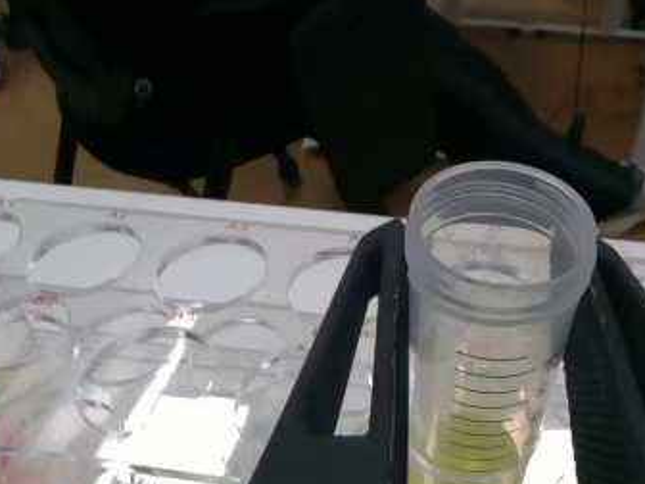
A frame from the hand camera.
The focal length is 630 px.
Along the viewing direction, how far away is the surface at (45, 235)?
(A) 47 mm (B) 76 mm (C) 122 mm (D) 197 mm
D
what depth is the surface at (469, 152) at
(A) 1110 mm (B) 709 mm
A
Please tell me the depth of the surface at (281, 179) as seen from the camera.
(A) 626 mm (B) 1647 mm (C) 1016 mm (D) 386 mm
B
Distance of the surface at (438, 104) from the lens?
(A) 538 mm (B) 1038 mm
B
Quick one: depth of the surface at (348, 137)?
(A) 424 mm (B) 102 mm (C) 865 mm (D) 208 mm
C
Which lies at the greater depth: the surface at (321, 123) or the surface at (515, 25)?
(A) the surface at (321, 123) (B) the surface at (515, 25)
B
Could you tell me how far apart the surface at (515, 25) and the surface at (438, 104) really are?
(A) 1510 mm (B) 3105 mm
A
